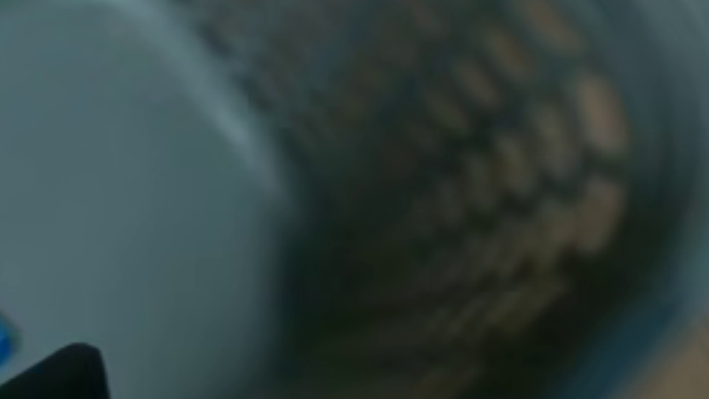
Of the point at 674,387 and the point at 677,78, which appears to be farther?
the point at 674,387

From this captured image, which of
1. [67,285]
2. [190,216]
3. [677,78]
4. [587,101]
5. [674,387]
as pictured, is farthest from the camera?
[674,387]

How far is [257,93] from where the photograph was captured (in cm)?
42.5

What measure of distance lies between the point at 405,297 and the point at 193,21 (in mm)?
188

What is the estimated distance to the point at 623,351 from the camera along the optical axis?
188 millimetres

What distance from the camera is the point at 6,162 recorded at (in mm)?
395

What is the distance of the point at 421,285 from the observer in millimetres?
346

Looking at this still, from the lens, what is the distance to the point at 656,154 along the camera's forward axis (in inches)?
9.09

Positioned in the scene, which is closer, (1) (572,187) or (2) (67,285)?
(1) (572,187)

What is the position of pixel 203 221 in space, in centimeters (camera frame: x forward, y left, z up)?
(41.4, 7.2, -0.9)

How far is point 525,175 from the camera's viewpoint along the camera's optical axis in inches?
11.51

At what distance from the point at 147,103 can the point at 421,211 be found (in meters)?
0.157

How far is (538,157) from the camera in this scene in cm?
28.6

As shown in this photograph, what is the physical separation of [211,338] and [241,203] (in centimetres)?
6.7

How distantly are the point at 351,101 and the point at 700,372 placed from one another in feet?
1.008

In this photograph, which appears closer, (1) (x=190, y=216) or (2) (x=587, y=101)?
(2) (x=587, y=101)

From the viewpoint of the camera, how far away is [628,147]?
0.243 meters

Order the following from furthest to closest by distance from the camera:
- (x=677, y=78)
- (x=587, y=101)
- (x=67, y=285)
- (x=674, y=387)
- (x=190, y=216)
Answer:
1. (x=674, y=387)
2. (x=190, y=216)
3. (x=67, y=285)
4. (x=587, y=101)
5. (x=677, y=78)

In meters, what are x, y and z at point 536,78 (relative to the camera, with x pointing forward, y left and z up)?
(0.277, -0.062, 0.041)

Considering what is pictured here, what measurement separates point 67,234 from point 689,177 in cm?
28.3

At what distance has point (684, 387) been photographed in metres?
0.515

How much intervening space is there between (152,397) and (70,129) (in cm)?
13.2

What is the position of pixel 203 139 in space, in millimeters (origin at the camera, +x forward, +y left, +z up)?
(427, 75, 31)
